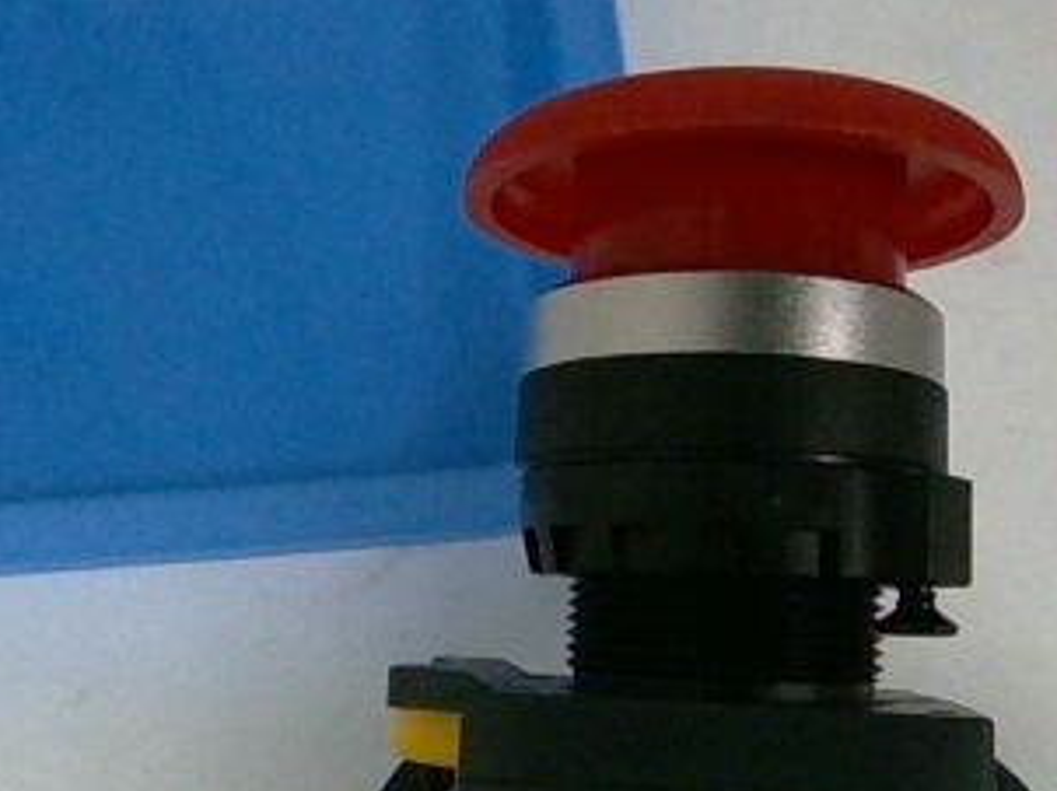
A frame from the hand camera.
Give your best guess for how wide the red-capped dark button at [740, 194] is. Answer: 0.5 inches
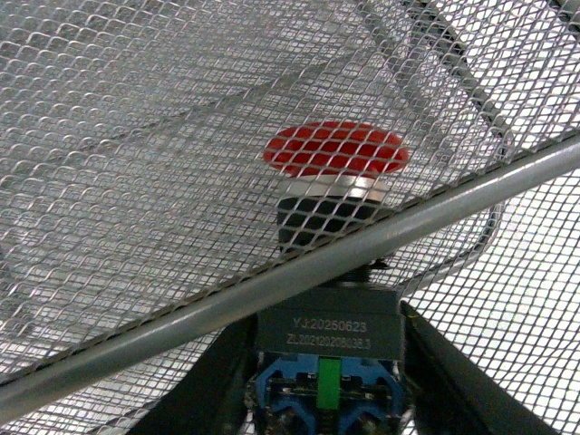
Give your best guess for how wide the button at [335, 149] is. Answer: 0.5 inches
